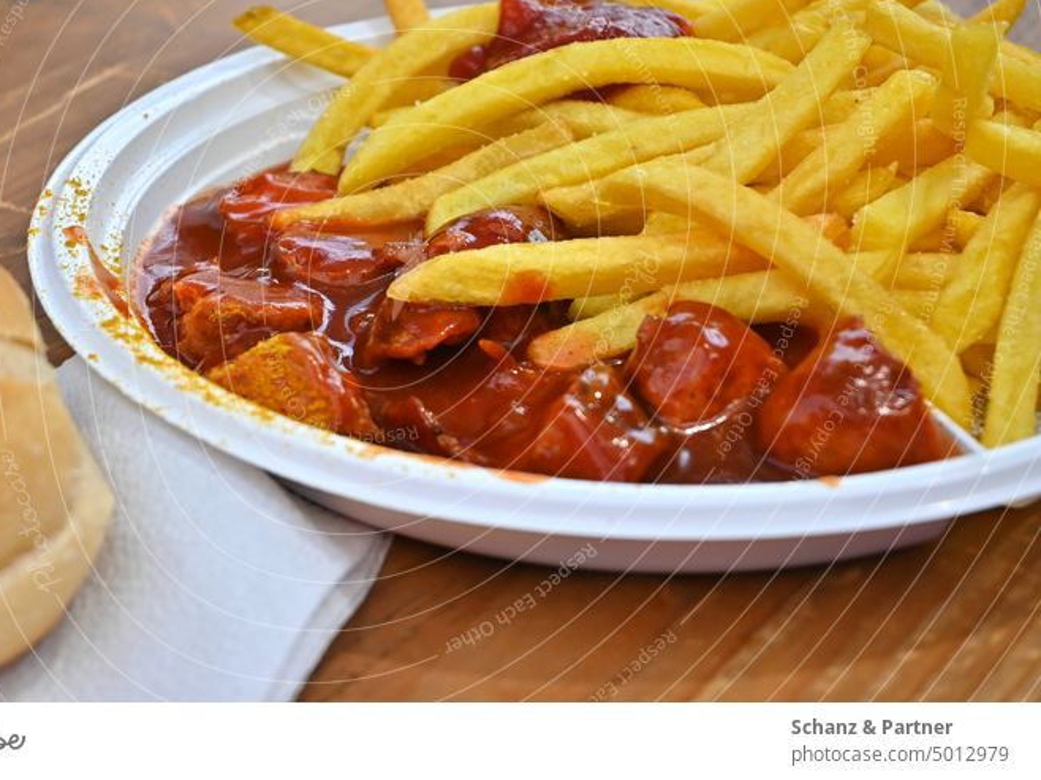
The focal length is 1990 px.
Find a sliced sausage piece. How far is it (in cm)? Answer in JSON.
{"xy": [848, 412], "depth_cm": 31.9}
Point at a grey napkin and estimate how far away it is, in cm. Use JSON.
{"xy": [193, 575], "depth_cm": 31.0}
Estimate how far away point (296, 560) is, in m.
0.32
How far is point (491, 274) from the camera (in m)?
0.34
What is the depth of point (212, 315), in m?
0.35
